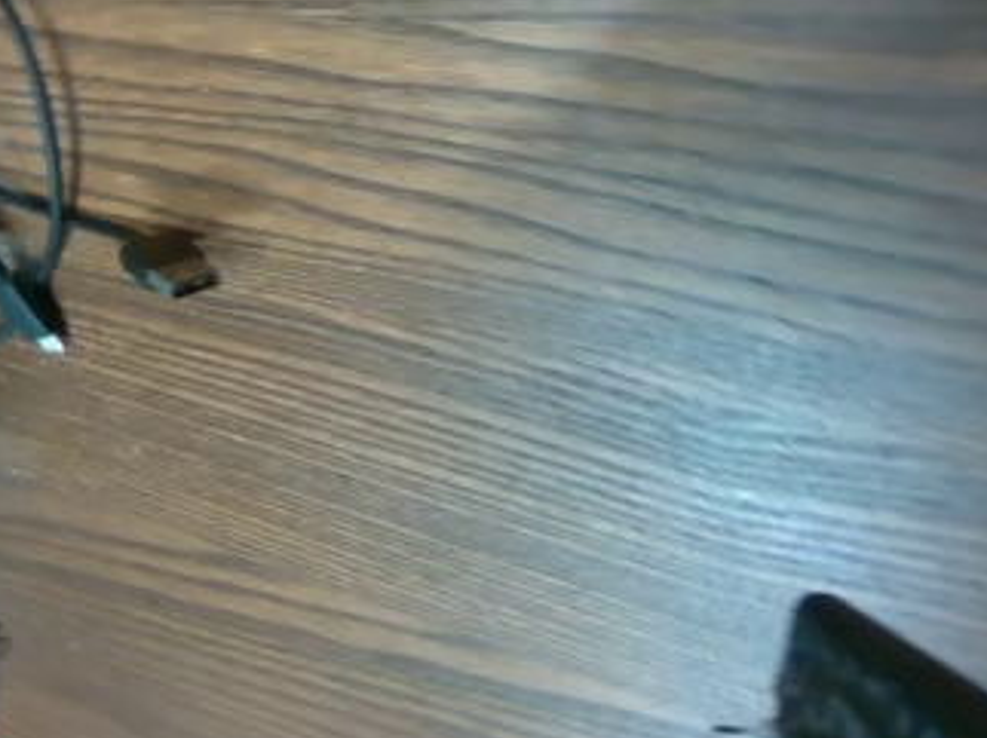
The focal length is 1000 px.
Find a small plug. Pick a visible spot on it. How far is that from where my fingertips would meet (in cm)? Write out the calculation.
Where the fingertips would meet: pixel (394, 641), depth ~ 9.5 cm
Small plug: pixel (163, 261), depth ~ 23.3 cm
Ahead = object depth - fingertip depth = 23.3 - 9.5 = 13.8 cm
Right of the fingertips ~ -5.4 cm
Down from the fingertips ~ -3.8 cm
Straight-line distance = sqrt(ahead**2 + right**2 + down**2) = sqrt(13.8**2 + (-5.4)**2 + (-3.8)**2) = 15.3 cm
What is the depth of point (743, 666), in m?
0.224
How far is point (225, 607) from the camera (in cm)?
31.4
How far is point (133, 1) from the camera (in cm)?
22.0
